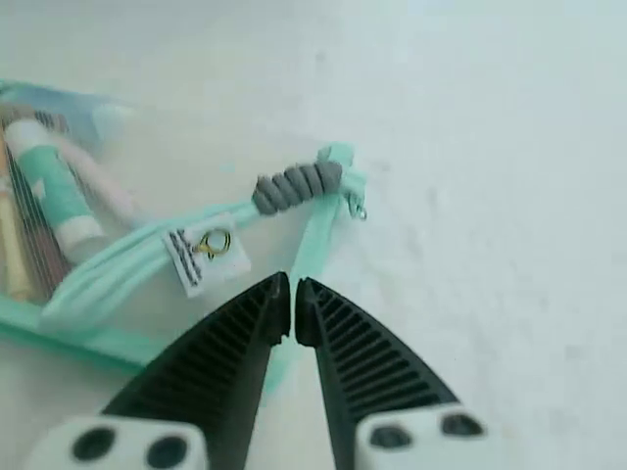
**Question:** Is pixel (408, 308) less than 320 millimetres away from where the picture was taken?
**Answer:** yep

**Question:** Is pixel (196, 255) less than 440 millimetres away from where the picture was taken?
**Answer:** yep

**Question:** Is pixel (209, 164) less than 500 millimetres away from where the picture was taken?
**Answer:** yep

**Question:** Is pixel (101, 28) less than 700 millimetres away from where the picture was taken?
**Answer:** yep

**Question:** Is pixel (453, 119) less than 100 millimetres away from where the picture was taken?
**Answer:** nope

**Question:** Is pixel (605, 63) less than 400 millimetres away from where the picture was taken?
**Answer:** yep

